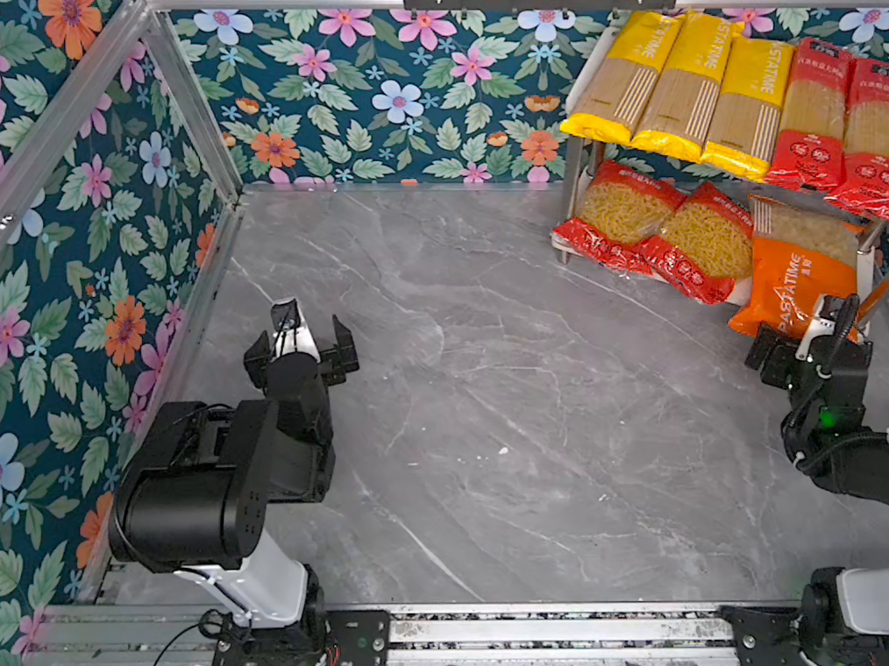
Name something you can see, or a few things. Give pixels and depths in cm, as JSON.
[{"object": "black hook rail", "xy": [513, 1], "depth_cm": 94.0}]
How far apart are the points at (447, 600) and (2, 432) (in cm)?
55.5
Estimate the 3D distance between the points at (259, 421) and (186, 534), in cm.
9.5
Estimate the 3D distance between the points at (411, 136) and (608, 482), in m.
0.683
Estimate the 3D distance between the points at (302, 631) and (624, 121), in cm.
66.2
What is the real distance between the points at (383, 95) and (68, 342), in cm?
59.4
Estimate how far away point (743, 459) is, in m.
0.903
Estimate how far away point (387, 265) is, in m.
1.123
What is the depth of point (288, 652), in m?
0.695
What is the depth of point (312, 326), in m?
1.044
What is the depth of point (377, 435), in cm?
93.0
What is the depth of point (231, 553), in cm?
46.8
